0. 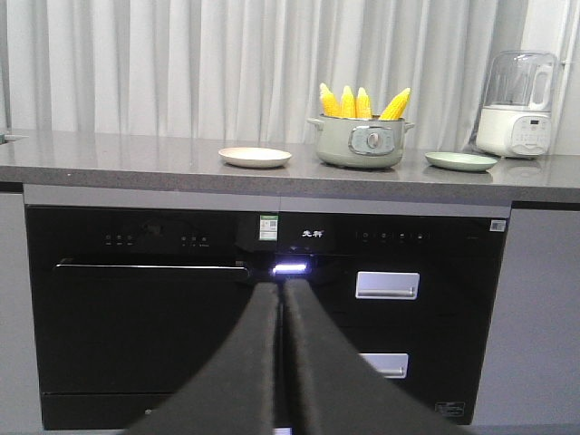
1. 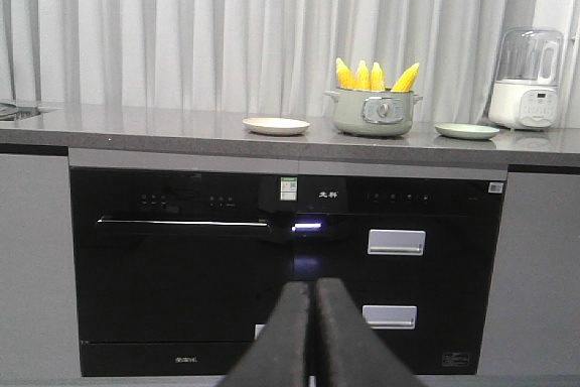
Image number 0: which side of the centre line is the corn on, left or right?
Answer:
right
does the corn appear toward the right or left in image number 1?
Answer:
right
